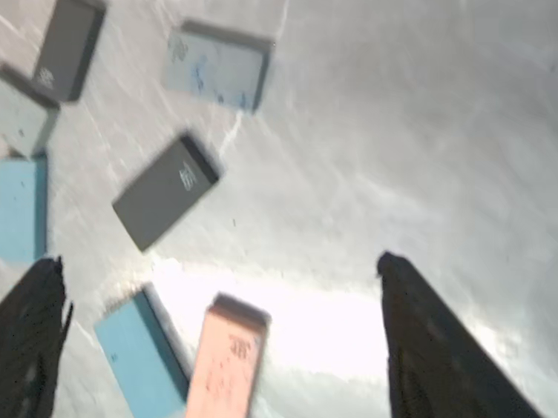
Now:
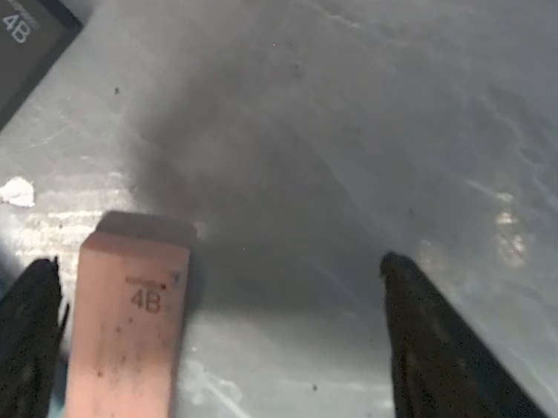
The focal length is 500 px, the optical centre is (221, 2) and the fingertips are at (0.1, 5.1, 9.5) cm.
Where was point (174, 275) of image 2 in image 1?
[255, 339]
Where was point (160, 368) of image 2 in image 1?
[242, 395]
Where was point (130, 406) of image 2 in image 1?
[222, 413]
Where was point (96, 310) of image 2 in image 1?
[210, 350]
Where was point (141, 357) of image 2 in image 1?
[232, 385]
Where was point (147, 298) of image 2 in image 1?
[238, 349]
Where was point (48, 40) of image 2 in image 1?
[200, 188]
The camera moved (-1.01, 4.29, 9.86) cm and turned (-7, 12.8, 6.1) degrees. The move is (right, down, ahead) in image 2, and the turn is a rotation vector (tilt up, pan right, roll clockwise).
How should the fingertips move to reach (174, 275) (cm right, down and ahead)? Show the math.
Match in image 1: (255, 339)
Lens distortion: small, but non-square pixels can throw off triangulation
Depth ≈ 11.3 cm
Right of the camera ≈ -1.1 cm
Down from the camera ≈ 5.8 cm
From the fingertips = (right, down, depth) - fingertips = (-1.1, 5.8, 11.3) - (0.1, 5.1, 9.5) = (-1.2, 0.7, 1.8) cm
Between the fingers? maybe
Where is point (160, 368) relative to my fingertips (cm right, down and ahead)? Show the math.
Match in image 1: (242, 395)
Lens distortion: small, but non-square pixels can throw off triangulation
Depth ≈ 11.3 cm
Right of the camera ≈ -1.4 cm
Down from the camera ≈ 7.8 cm
From the fingertips = (right, down, depth) - fingertips = (-1.4, 7.8, 11.3) - (0.1, 5.1, 9.5) = (-1.5, 2.7, 1.8) cm
Between the fingers? no
